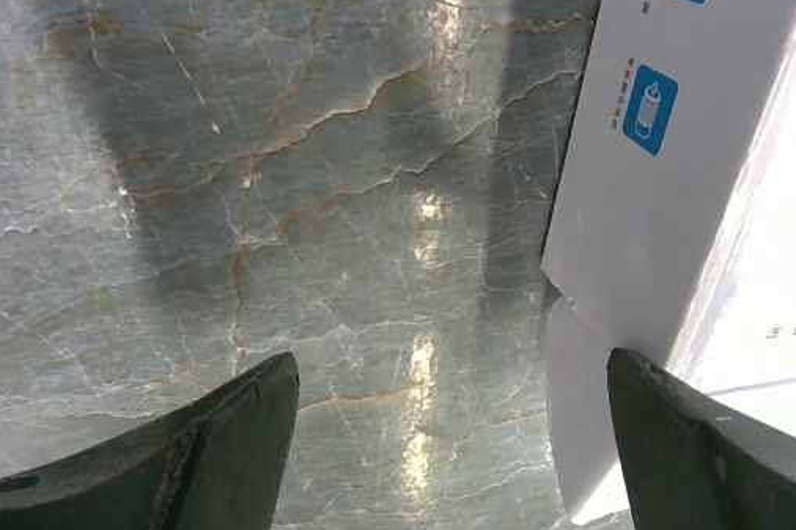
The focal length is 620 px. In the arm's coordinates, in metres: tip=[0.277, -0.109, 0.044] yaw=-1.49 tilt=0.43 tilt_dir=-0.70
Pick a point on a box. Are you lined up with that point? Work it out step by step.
Box: pixel (674, 230)
Spot straight below the gripper: (415, 286)
Gap right in the picture ≈ 0.046 m
Gap up in the picture ≈ 0.035 m
Picture right, in the arm's axes = (cos(yaw), sin(yaw)) = (cos(-1.49), sin(-1.49)) = (0.081, -0.997)
Picture up, in the arm's axes = (-sin(yaw), cos(yaw)) = (0.997, 0.081)
Move = gap right × picture right + gap up × picture up = 0.046 × (0.081, -0.997) + 0.035 × (0.997, 0.081) = (0.039, -0.043) m
Target = tip + move = (0.277, -0.109) + (0.039, -0.043) = (0.316, -0.152) m
Length of the move = √(0.039² + (-0.043)²) = 0.058 m
Lined up (within 0.02 m)? 0.058 ≥ 0.02, so no
